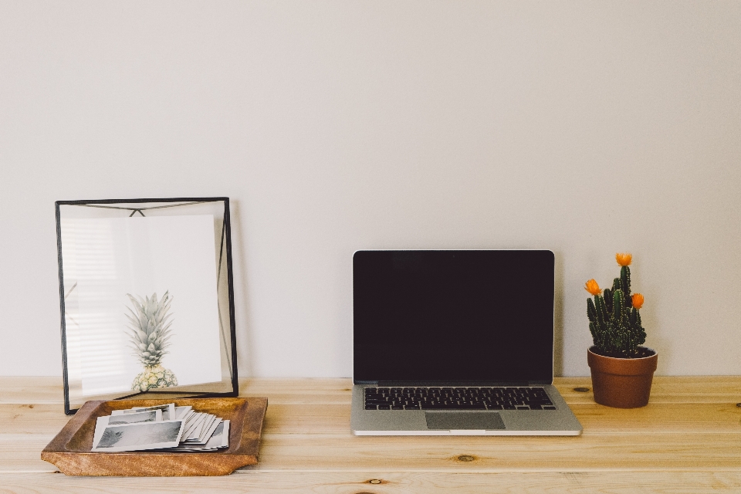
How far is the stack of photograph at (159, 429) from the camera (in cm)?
92.3
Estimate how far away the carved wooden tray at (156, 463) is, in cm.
83.3
